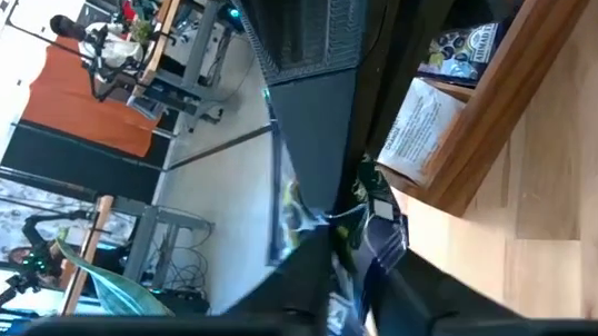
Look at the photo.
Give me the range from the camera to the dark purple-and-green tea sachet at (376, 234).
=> 0.086 metres
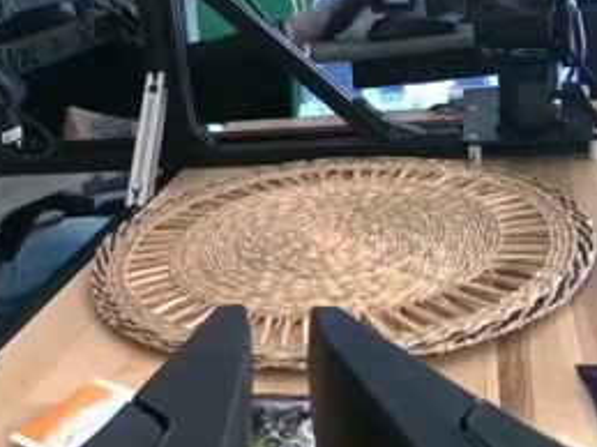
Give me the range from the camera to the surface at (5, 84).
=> 0.811 metres
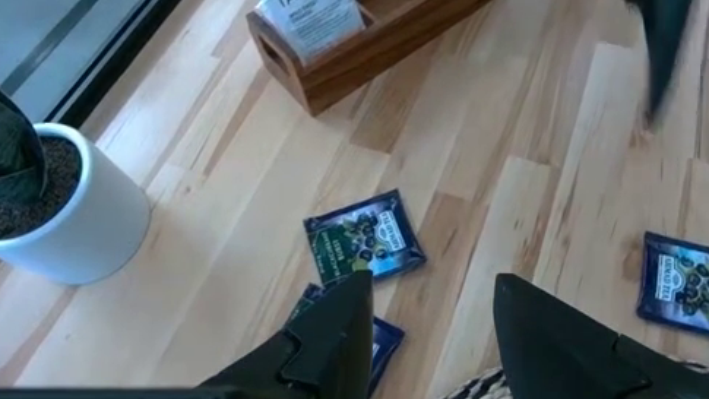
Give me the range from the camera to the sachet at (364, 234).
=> 0.353 metres
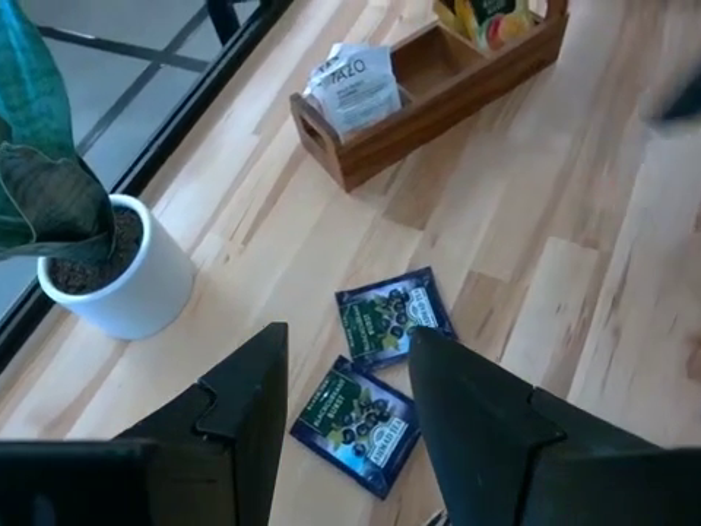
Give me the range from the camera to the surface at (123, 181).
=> 0.447 metres
